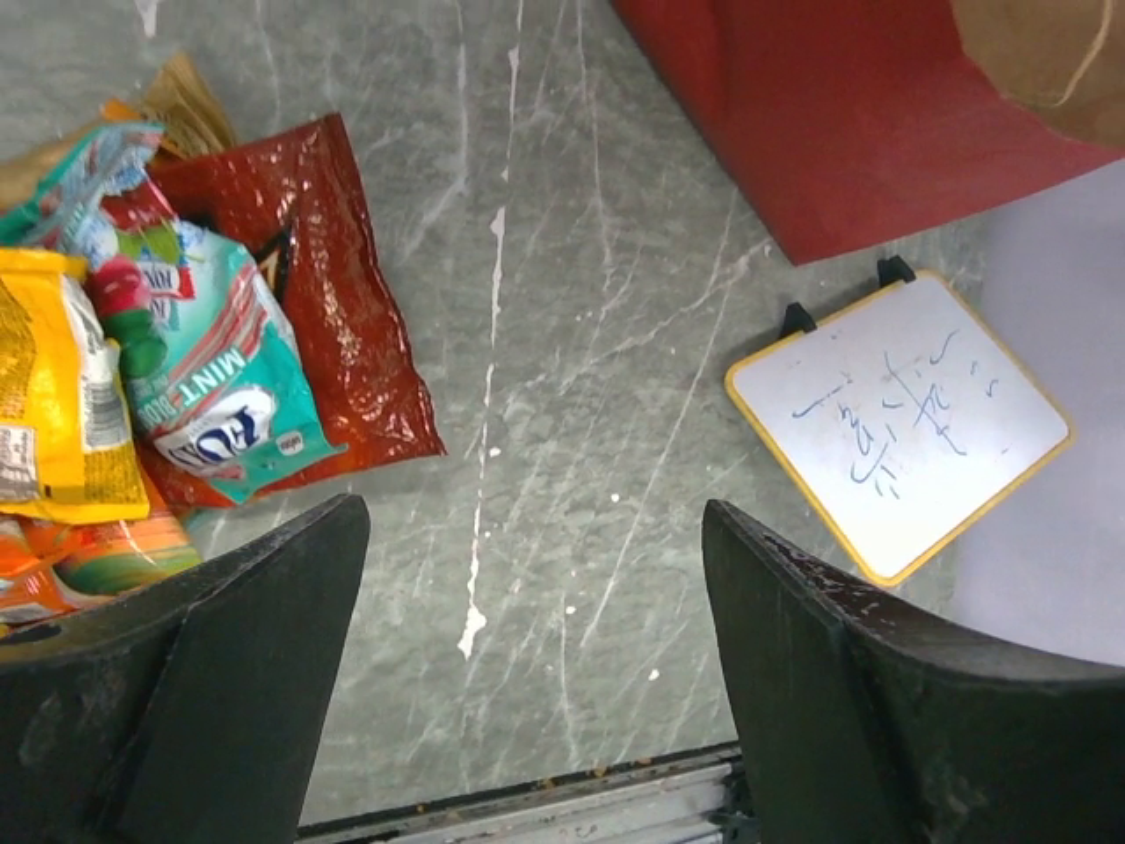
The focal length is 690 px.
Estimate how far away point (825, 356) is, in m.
0.60
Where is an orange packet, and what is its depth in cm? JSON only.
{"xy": [97, 545], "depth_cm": 32.1}
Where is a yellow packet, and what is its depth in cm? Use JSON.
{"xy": [62, 414], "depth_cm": 27.7}
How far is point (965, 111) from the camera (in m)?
0.38
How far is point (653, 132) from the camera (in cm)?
55.4
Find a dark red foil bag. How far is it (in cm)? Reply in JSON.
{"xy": [334, 299], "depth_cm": 33.7}
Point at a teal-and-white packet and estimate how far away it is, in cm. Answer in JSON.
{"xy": [220, 378], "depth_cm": 29.9}
